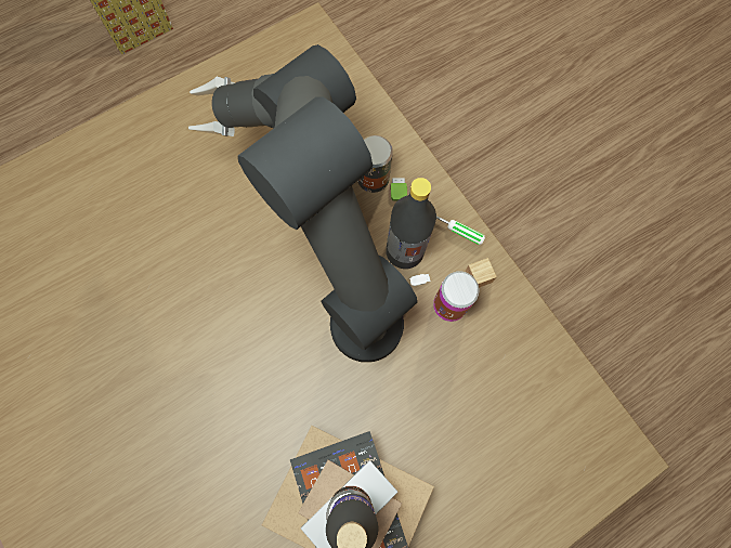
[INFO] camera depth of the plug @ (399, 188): 123.4 cm
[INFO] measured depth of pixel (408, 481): 102.3 cm
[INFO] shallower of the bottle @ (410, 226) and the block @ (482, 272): the bottle
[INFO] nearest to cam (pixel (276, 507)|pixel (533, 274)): pixel (276, 507)
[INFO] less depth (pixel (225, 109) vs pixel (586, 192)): pixel (225, 109)
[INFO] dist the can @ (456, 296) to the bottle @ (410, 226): 15.3 cm
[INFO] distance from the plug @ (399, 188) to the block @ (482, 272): 24.0 cm
